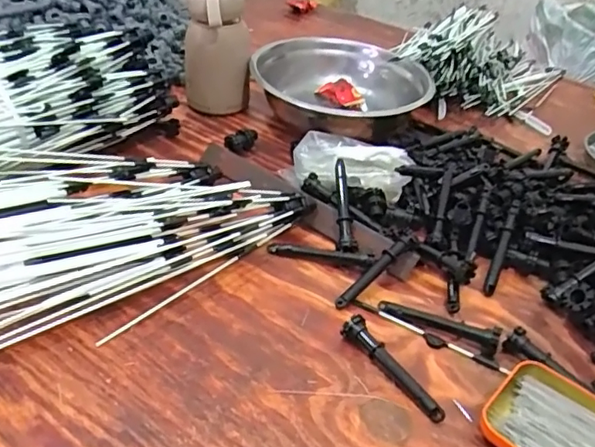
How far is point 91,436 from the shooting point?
14.27 inches

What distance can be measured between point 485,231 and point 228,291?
0.248 m

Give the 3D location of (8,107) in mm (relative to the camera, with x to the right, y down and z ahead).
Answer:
(-262, -105, 514)

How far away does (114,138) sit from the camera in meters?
0.625

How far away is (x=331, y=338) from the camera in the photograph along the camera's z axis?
43.9 centimetres

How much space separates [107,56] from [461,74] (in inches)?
19.08

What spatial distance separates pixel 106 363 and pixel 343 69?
0.538 metres

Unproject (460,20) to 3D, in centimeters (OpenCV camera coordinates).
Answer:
(26.7, -33.1, 92.7)

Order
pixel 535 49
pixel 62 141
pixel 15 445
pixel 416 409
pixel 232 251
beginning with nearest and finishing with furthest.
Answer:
pixel 15 445, pixel 416 409, pixel 232 251, pixel 62 141, pixel 535 49

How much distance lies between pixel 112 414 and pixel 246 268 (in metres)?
0.170

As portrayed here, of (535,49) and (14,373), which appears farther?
(535,49)

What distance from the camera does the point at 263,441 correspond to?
36.8 cm

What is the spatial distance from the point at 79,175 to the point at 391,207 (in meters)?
0.298

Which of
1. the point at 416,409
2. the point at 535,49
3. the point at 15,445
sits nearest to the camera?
the point at 15,445

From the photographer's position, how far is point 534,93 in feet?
2.867

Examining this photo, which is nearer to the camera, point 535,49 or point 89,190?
point 89,190

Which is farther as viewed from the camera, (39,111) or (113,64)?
(113,64)

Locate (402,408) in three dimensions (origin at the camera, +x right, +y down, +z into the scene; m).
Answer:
(0.073, 0.129, 0.396)

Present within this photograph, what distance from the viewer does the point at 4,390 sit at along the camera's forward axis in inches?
15.28

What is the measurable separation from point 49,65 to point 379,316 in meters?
0.393

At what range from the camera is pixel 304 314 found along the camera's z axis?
46.0 centimetres

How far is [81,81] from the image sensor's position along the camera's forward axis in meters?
0.553

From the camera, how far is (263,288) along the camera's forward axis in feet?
1.583
